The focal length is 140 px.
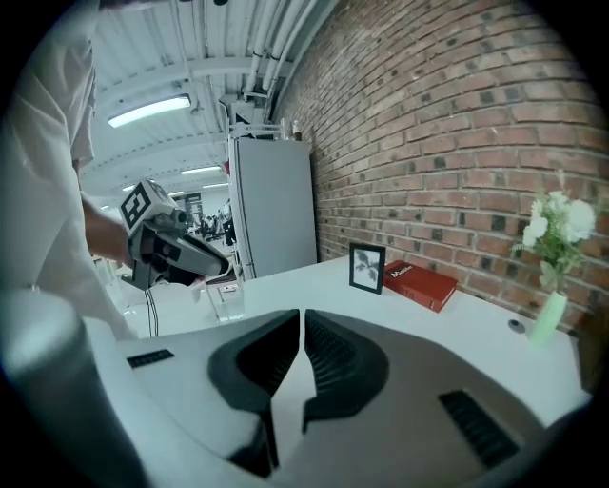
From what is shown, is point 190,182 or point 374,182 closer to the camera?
point 374,182

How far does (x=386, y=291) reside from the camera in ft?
1.357

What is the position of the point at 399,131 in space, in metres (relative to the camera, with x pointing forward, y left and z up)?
(0.417, -0.367, 0.427)

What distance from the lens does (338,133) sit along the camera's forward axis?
0.732 m

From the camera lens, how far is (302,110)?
3.444 feet

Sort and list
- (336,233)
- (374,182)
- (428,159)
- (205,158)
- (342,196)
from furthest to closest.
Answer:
(205,158), (336,233), (342,196), (374,182), (428,159)

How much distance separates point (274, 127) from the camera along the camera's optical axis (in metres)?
1.337

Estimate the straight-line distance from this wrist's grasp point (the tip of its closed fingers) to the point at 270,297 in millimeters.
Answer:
387

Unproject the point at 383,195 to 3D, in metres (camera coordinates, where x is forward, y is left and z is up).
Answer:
(0.566, -0.345, 0.197)

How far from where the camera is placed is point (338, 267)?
639 mm

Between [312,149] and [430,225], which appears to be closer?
[430,225]

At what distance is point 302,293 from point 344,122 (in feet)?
2.935

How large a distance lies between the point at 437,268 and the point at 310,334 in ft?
1.806

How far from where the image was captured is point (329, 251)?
3.498ft

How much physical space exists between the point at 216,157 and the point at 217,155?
10.5cm

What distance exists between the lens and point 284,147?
88.1 cm

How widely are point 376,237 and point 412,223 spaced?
0.198m

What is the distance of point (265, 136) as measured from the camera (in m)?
0.827

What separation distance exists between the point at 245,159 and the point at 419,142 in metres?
0.903

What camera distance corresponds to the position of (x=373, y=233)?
26.13 inches

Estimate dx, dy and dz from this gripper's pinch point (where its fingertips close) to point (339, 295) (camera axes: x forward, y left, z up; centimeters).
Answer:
(32.4, -11.5, -12.0)

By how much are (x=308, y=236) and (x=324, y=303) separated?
2.315ft

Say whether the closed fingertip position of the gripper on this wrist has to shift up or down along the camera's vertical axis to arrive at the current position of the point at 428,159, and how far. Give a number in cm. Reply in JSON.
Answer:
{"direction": "up", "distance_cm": 32.6}

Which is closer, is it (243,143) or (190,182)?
(243,143)

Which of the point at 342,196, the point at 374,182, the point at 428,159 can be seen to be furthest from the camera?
the point at 342,196

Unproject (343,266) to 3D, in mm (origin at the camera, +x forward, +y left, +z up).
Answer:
(640, -175, -116)

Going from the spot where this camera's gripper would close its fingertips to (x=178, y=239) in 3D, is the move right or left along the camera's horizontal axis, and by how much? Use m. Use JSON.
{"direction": "left", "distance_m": 0.173}
